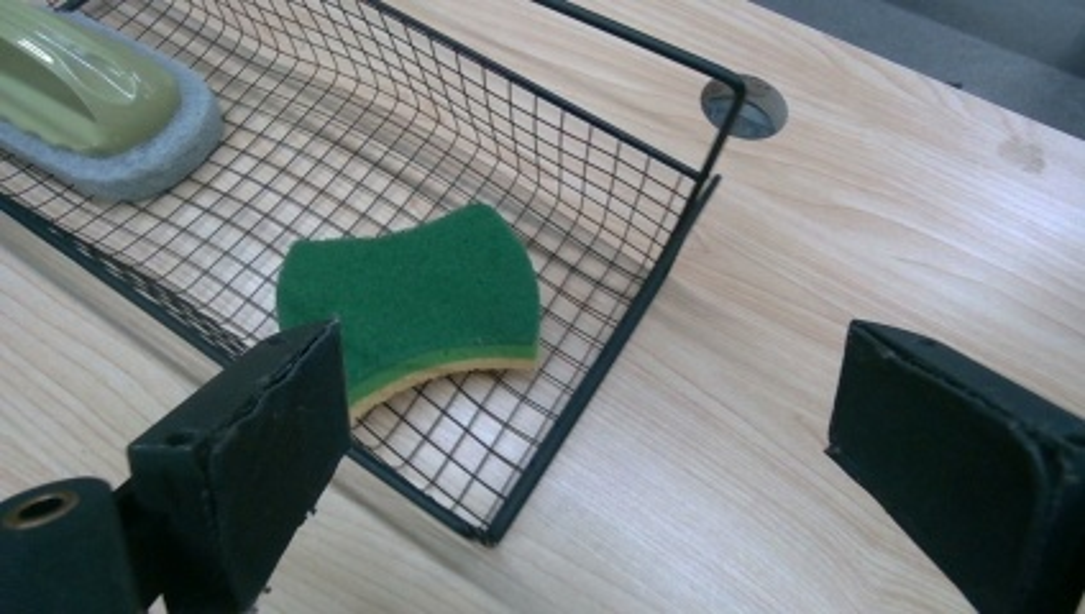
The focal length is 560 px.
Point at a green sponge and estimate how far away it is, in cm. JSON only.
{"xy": [428, 287], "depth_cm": 22.0}
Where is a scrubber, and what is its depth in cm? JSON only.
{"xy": [111, 118], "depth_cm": 24.7}
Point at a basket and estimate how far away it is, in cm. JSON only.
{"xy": [385, 129], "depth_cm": 29.3}
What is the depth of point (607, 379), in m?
0.24
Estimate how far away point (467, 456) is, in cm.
22.5
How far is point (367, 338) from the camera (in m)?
0.21
